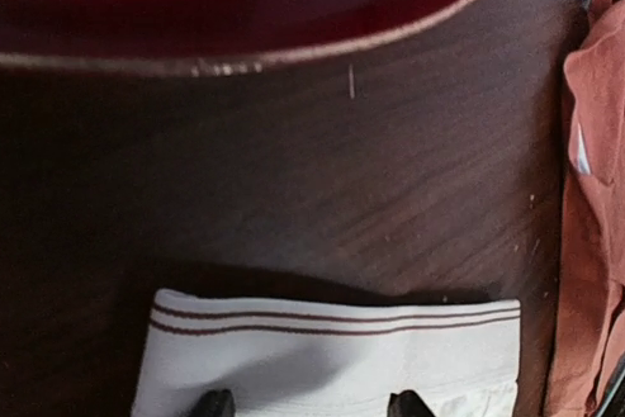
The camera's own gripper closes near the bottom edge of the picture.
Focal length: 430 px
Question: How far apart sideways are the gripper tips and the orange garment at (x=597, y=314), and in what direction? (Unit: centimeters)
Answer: It comes to 15.8cm to the right.

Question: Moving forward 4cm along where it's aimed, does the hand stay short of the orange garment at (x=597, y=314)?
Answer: yes

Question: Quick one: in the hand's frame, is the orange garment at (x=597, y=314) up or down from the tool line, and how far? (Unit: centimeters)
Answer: It's 5.6cm down.

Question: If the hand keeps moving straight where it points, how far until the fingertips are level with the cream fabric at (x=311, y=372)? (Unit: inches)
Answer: Still 0.5in.

